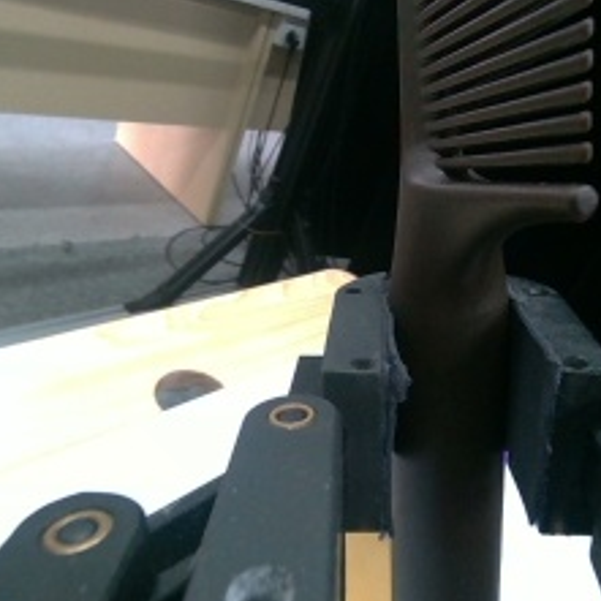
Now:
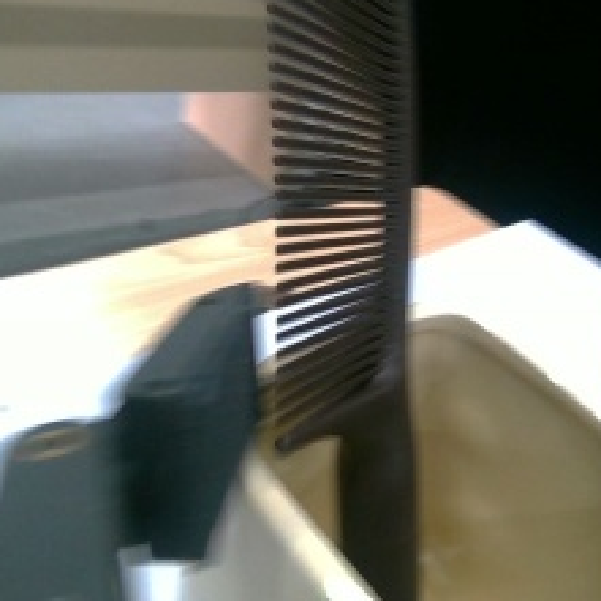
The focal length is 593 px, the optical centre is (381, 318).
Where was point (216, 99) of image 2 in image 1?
[151, 125]
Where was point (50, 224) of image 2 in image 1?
out of view
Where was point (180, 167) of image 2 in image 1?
[108, 189]
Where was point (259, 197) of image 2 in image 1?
[189, 226]
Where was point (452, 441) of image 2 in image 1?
hidden
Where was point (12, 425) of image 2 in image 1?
out of view
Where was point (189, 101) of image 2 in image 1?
[122, 123]
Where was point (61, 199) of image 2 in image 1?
out of view
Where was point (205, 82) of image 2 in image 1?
[141, 113]
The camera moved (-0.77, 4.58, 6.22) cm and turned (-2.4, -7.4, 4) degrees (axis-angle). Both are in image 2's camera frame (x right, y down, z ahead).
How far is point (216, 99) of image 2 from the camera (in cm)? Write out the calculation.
In image 1: (151, 125)
Lens distortion: small
With the camera's turn undone = (151, 125) rotated by (2.4, 7.4, -4) degrees = (220, 119)
Parallax in y = 119 - 99 = 20 px
Pixels from centre = 119 - 318 = -199 px
Depth = (focal length × move down - pixels from centre × move ahead) / parallax = (593 × 4.58 - (-199) × 6.22) / 20 = (2715.94 - (-1237.78)) / 20 = 3953.72 / 20 = 197.7 cm
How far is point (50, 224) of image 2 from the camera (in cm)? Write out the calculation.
In image 1: out of view, so can't triangulate
Depth ≈ 149.3 cm
